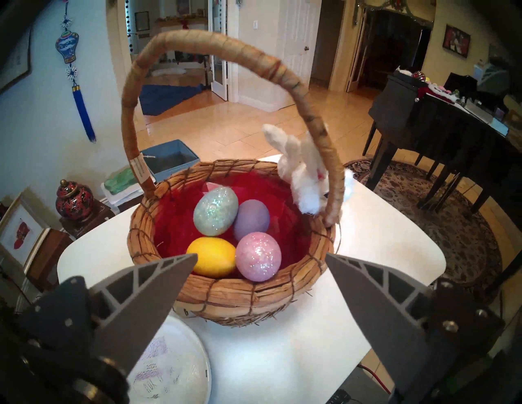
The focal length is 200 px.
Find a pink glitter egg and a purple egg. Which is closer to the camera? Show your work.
Pink glitter egg: pixel (258, 253), depth ≈ 16.5 cm
Purple egg: pixel (252, 218), depth ≈ 20.6 cm
Compare the depths: 16.5 < 20.6
Closer to the camera: pink glitter egg
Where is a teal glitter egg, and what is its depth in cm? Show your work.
Location: (216, 209)
Opposite edges: (198, 230), (234, 192)
Apparent size = √((234 - 198)² + (230 - 192)²) = 52 px
True size ≈ 5.2 cm
Distance = focal length · true size / apparent size = 200 · 5.2 / 52 = 20.0 cm
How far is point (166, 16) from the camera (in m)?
3.706
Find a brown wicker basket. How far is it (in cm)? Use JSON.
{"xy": [229, 302], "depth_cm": 15.5}
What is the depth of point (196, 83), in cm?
401.2
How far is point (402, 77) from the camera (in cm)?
98.4
